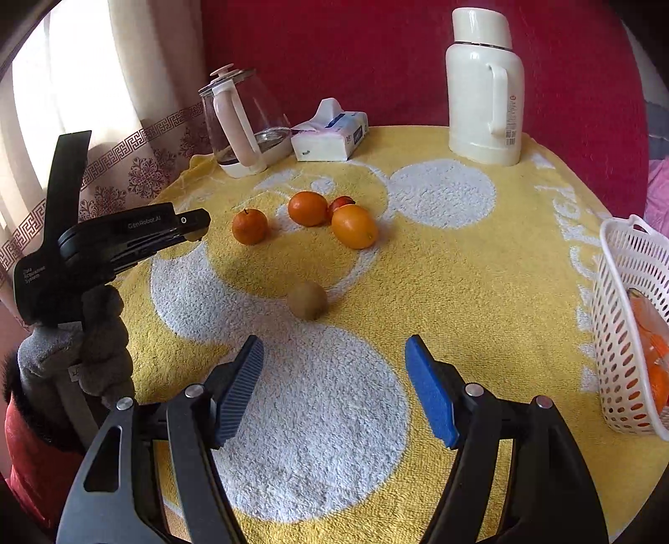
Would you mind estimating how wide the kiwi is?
1.2 inches
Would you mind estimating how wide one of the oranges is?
1.8 inches
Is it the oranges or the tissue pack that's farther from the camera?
the tissue pack
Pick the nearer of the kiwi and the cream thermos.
the kiwi
